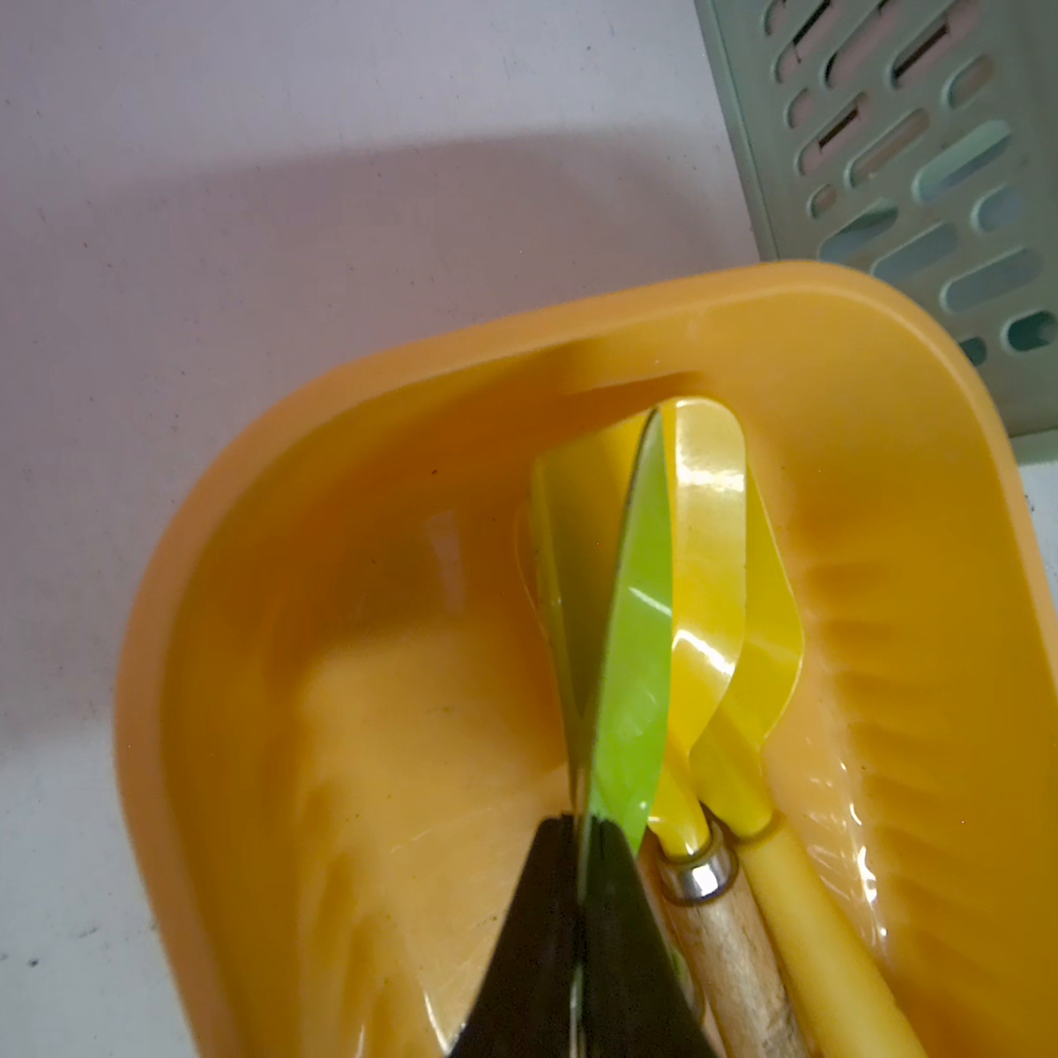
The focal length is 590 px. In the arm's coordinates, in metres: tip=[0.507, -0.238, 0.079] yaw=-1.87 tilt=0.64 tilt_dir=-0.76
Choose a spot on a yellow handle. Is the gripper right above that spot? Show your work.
Yellow handle: pixel (845, 1001)
Going straight down, the gripper lands at: (502, 755)
Error right in the picture ≈ 0.082 m
Error up in the picture ≈ -0.058 m
Picture right, in the arm's axes = (cos(yaw), sin(yaw)) = (cos(-1.87), sin(-1.87)) = (-0.295, -0.956)
Picture up, in the arm's axes = (-sin(yaw), cos(yaw)) = (0.956, -0.295)
Move = error right × picture right + error up × picture up = 0.082 × (-0.295, -0.956) + (-0.058) × (0.956, -0.295) = (-0.080, -0.061) m
Target = tip + move = (0.507, -0.238) + (-0.080, -0.061) = (0.427, -0.299) m
Distance to move = √((-0.080)² + (-0.061)²) = 0.101 m
Lined up (within 0.02 m)? 0.101 ≥ 0.02, so no
